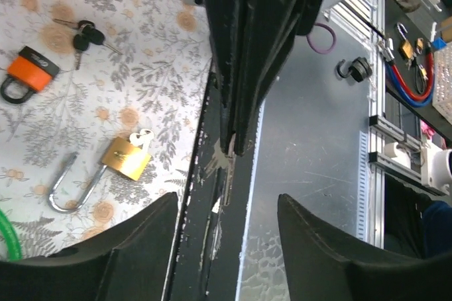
Prompt: Quick check: is the end effector to the left of the orange padlock near (32,69)?
Response: Nope.

Prompt: what's the camera-frame offset from the key near (94,34) to the orange padlock near (32,69) (left/right, up/down, forward/back)? Use millimetres.
Response: left by 48 / down by 73 / back by 64

